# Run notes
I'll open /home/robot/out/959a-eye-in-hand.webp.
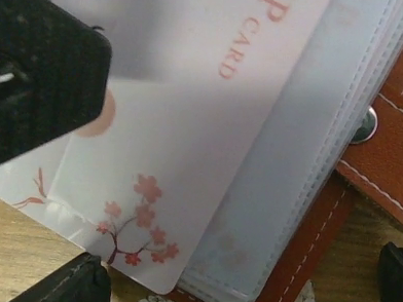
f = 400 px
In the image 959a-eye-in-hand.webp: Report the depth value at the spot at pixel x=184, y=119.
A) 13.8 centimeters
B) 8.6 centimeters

B)

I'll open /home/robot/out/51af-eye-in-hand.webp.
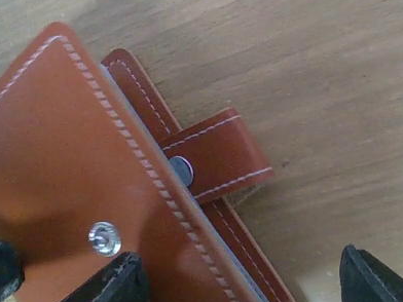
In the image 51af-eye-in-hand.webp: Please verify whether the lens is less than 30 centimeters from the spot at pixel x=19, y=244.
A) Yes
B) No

A)

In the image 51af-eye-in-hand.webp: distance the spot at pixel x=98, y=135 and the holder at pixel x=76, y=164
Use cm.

1.0 centimeters

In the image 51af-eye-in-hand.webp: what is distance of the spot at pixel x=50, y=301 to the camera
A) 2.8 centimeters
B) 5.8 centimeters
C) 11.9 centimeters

C)

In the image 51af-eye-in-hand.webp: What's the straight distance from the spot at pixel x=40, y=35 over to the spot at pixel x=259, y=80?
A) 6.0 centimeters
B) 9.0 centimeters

A)

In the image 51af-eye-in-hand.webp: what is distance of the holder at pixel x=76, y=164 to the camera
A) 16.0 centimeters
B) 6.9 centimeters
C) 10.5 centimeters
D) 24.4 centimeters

C)

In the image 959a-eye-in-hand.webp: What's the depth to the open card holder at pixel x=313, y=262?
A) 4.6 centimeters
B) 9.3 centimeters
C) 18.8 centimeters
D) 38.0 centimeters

B)

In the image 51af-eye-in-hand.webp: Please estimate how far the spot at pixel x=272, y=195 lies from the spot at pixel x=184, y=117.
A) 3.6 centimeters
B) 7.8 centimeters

A)

